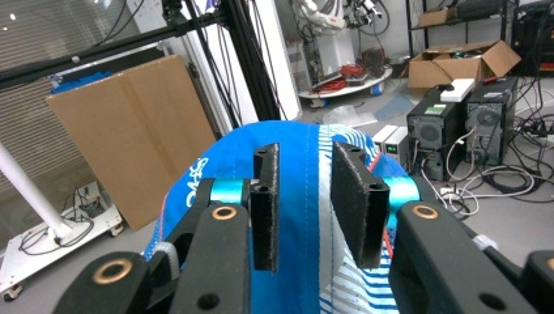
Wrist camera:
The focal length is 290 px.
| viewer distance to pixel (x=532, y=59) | 201 centimetres. |
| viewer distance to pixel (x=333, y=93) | 269 centimetres. |
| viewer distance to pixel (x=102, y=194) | 207 centimetres. |
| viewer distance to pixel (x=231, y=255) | 6 centimetres. |
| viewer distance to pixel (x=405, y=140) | 156 centimetres. |
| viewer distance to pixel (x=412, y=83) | 236 centimetres. |
